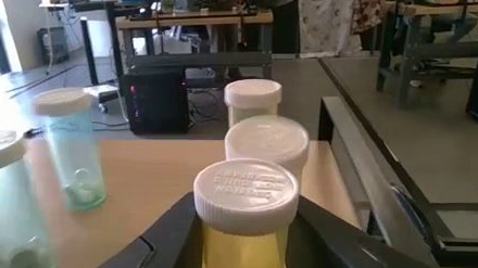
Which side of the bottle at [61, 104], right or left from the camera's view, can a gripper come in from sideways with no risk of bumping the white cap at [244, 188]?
Left

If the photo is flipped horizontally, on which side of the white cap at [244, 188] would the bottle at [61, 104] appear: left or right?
Right

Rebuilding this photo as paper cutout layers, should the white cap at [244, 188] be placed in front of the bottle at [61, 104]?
Yes

